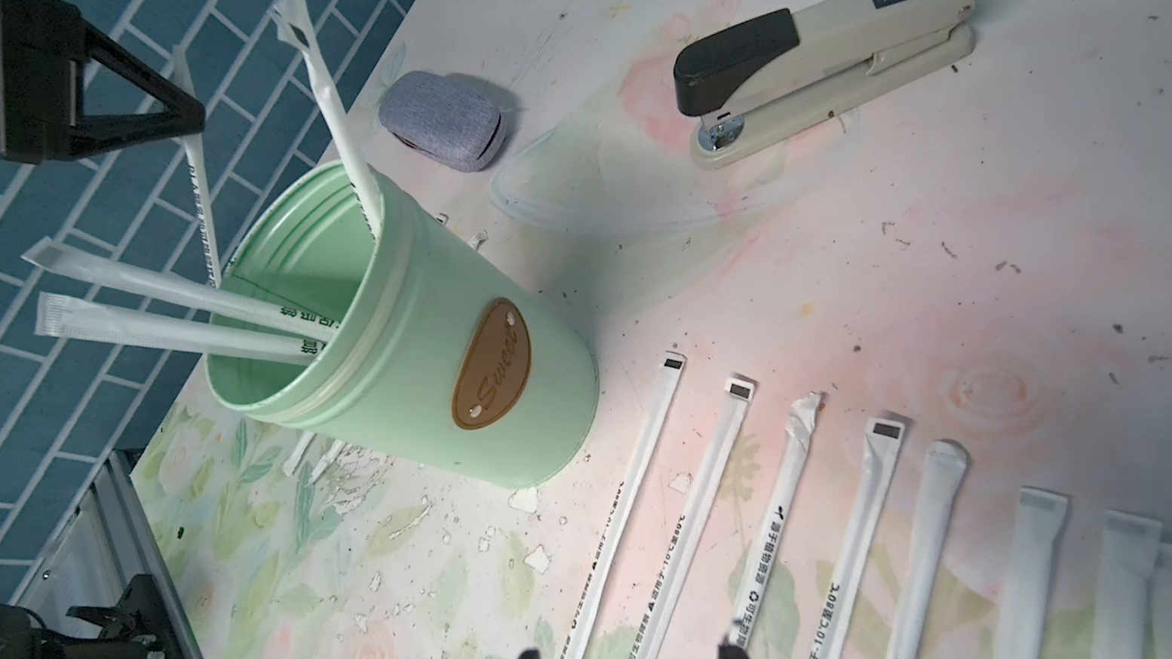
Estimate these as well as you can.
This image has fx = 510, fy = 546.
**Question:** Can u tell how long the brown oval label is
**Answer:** 5.6 centimetres

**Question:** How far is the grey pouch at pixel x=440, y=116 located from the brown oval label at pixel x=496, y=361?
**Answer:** 29.8 centimetres

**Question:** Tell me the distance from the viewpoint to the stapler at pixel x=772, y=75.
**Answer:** 27.4 centimetres

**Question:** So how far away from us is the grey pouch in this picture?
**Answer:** 43.1 centimetres

